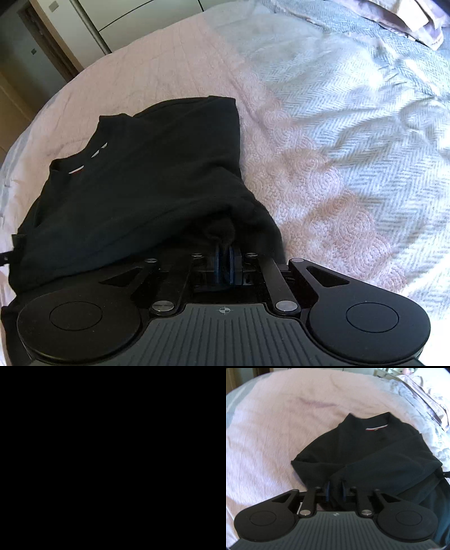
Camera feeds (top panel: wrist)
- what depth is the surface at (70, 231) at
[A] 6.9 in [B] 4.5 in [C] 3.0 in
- [A]
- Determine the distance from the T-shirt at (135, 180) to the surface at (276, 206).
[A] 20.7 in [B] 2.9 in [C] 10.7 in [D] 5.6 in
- [D]
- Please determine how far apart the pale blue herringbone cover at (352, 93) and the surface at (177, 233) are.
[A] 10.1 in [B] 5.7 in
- [A]
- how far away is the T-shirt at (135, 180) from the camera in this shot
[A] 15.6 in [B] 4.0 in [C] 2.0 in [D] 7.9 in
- [D]
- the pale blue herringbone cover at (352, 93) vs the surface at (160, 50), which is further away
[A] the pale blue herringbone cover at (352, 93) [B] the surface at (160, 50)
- [B]
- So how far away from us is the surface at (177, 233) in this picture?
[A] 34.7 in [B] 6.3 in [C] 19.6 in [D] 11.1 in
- [B]
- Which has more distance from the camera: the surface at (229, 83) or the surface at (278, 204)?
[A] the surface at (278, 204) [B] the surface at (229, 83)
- [B]
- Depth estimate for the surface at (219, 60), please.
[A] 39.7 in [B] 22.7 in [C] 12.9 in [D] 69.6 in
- [C]
